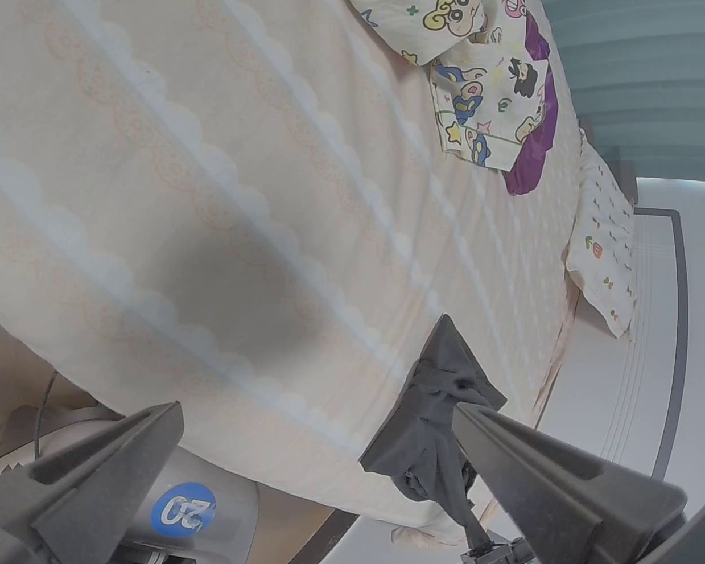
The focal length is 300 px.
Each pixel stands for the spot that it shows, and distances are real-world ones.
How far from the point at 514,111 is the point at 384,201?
0.733 ft

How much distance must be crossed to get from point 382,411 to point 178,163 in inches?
10.28

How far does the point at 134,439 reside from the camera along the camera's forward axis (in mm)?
60

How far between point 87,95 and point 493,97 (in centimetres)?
34.9

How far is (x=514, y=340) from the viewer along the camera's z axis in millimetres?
526

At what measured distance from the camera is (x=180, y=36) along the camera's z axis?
0.357 feet

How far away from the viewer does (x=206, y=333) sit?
0.488 ft

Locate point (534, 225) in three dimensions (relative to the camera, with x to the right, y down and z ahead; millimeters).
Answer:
(356, -106, 527)

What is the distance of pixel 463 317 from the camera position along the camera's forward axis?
1.163 ft

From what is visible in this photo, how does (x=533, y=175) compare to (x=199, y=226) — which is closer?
(x=199, y=226)

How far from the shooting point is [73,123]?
0.085 meters

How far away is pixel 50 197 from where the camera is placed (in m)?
0.085

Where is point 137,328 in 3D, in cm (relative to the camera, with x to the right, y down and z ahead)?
(-10.5, 2.4, 12.3)

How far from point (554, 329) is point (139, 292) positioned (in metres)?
1.010

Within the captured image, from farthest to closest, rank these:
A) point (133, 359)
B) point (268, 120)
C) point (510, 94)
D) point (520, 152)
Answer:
point (520, 152)
point (510, 94)
point (268, 120)
point (133, 359)

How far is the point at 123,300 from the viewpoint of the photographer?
11.6cm

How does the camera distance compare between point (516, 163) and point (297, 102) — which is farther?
point (516, 163)

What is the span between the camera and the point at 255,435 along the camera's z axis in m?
0.181

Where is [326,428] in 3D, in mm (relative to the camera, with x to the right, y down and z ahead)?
(-19, 119, 225)

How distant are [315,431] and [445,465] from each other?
0.187 m

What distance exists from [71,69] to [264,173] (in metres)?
0.116

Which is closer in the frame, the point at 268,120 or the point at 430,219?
the point at 268,120

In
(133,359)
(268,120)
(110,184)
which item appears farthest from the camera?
(268,120)
